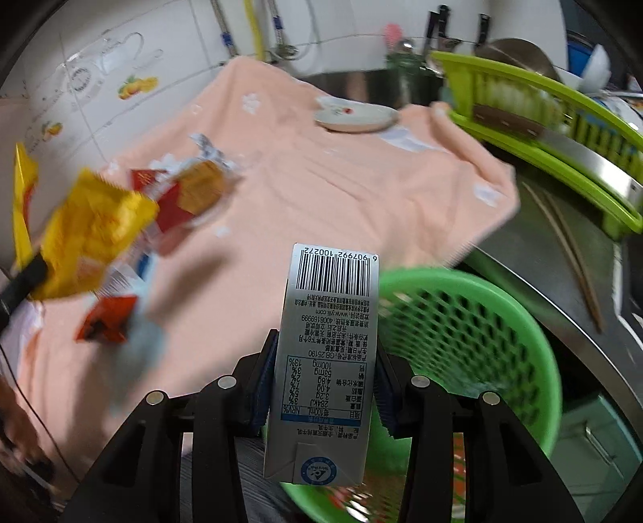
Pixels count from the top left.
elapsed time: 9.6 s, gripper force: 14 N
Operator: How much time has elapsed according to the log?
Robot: 9.6 s
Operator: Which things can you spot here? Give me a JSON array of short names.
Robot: ["white carton", "black gripper", "green basket", "green dish rack", "peach cloth", "small dish", "yellow packet", "red packet", "hanging utensils", "chopsticks"]
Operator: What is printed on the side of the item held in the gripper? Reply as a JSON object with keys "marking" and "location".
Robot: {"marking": "barcode", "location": "near the top end of the side facing the camera"}
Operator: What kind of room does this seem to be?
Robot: A kitchen
Operator: Give me the depth of the point at column 420, row 295. (in centimetres) Round it. Leave out the unit.
Robot: 25
